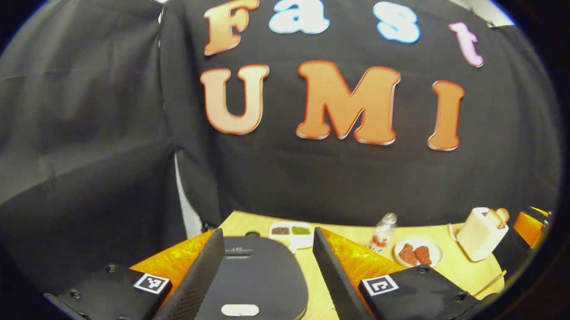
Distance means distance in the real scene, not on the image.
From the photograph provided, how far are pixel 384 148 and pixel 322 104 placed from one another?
282 millimetres

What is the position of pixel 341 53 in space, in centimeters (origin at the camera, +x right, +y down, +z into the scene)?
(20.7, -42.1, 57.5)

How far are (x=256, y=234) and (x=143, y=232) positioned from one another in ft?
1.984

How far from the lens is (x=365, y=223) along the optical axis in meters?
0.744

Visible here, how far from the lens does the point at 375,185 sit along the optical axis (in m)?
0.687

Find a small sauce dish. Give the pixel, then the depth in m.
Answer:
(290, 233), 0.681 m

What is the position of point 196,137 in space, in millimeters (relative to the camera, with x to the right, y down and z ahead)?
(-466, -131, 952)

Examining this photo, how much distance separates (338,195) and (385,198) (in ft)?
0.635

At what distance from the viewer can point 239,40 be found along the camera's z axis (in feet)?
2.177

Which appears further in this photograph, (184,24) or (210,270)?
(184,24)

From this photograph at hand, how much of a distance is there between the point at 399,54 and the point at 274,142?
62.3 cm

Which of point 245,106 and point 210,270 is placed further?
point 245,106

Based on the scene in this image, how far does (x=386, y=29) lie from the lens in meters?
0.505

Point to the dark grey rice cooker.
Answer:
(249,288)

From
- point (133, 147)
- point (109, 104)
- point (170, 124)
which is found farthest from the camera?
point (170, 124)

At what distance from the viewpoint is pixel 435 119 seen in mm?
555

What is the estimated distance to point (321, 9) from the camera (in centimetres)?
53.7

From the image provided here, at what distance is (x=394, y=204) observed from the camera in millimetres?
689

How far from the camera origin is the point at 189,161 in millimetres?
999
